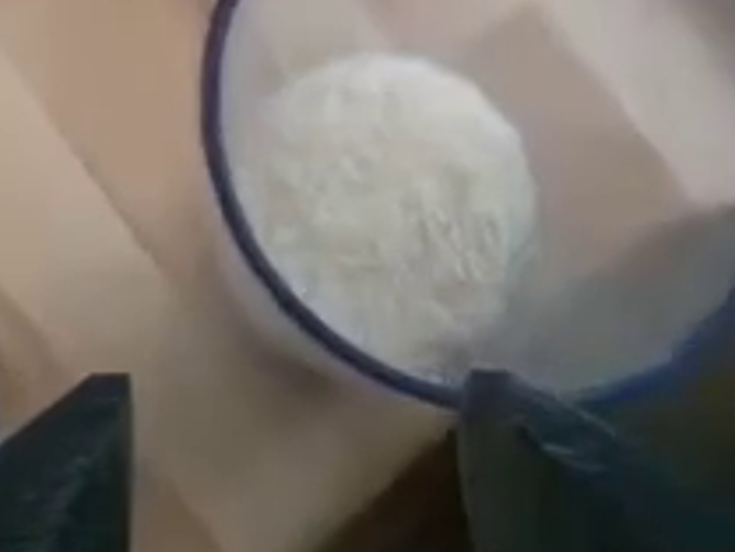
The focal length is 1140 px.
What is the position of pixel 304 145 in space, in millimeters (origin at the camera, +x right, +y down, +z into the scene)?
(-13, -26, 231)

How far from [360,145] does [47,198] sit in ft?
0.328

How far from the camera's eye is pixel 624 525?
8.2cm

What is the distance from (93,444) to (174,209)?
21.5 centimetres

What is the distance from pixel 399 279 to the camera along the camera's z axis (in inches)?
9.11

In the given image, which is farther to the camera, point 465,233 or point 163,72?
point 163,72

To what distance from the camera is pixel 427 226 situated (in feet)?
0.772

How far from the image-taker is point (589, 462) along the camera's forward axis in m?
0.090

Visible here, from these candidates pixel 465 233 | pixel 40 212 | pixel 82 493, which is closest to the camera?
pixel 82 493

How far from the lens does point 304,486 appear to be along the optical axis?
0.966 ft

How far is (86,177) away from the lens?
0.964ft

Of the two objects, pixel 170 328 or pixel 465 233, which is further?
pixel 170 328

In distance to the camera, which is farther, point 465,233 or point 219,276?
point 219,276

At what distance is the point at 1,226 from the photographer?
0.287 m

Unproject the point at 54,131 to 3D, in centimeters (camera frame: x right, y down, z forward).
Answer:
(-8.3, -3.8, 29.4)

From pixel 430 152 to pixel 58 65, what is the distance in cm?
11.6

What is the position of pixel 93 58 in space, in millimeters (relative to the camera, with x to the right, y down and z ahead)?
(-74, -58, 298)

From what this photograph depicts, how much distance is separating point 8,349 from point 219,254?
2.35 inches

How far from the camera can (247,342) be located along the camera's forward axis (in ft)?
0.973

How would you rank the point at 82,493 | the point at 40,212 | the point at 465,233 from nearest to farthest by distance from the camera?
the point at 82,493 → the point at 465,233 → the point at 40,212

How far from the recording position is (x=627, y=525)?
0.081 metres

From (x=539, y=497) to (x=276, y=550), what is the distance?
0.205m
